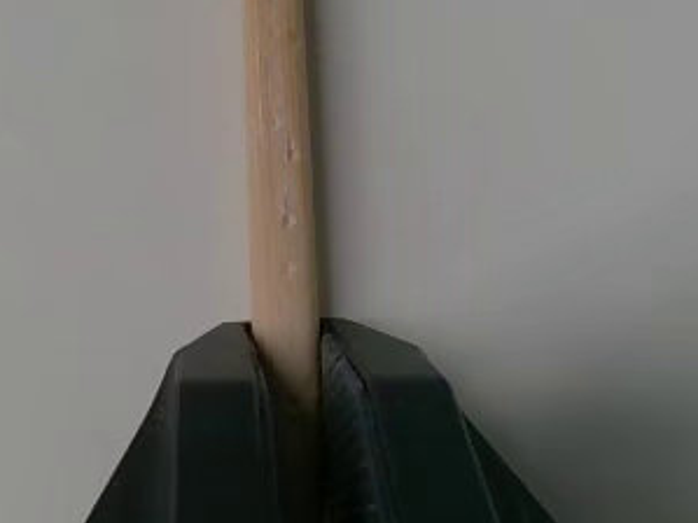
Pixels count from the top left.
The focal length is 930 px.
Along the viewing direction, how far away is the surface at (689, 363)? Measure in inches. 4in.
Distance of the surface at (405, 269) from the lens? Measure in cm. 10cm.
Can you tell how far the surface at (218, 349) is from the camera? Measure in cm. 8cm.
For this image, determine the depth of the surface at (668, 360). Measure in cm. 11cm.
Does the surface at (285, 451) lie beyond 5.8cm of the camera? Yes.
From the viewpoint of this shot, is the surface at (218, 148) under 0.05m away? No.
